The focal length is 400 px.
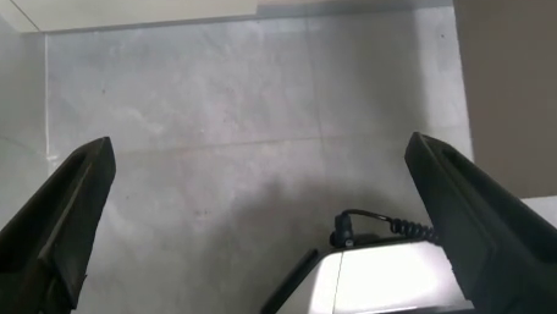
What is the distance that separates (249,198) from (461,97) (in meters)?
0.492

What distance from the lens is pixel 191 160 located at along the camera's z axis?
78.5 centimetres

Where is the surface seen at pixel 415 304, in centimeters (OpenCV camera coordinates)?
(18.6, 20.3, 56.5)

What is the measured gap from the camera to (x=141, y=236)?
2.458ft

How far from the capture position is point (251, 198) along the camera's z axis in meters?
0.787

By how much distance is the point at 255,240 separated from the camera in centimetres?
77.5

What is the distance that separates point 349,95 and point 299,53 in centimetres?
13.7

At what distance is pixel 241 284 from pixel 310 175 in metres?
0.252

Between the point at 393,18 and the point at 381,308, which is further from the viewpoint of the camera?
the point at 393,18

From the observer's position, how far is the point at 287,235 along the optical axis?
785 millimetres

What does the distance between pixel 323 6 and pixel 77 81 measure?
50.8 centimetres

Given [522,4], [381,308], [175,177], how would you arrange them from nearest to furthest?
1. [381,308]
2. [522,4]
3. [175,177]

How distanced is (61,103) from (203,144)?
297 millimetres

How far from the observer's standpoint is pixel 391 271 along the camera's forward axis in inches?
22.05

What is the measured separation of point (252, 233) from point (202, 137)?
0.707 feet

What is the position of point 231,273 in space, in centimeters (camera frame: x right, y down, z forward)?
(-9.1, 22.3, 75.9)

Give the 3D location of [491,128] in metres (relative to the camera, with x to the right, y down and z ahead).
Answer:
(0.374, -0.049, 0.755)

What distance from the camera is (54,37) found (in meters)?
0.776

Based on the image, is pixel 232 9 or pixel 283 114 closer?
pixel 232 9

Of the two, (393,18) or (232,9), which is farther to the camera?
(393,18)

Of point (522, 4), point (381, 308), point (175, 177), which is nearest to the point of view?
point (381, 308)

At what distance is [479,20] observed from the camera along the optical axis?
2.426ft

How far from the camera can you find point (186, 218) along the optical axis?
765 mm
